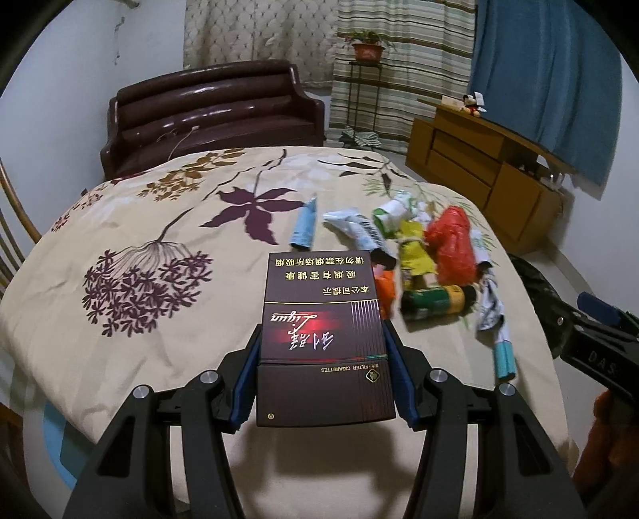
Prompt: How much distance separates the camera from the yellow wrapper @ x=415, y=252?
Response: ~0.207 meters

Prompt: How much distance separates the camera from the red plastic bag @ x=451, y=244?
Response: ~0.201 meters

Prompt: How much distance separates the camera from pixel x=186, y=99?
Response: ~1.561 meters

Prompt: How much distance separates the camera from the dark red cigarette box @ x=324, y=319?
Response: ~0.106 meters

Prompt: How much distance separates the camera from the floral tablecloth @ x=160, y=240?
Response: ~0.233 meters

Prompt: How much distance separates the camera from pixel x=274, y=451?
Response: ~0.108 meters

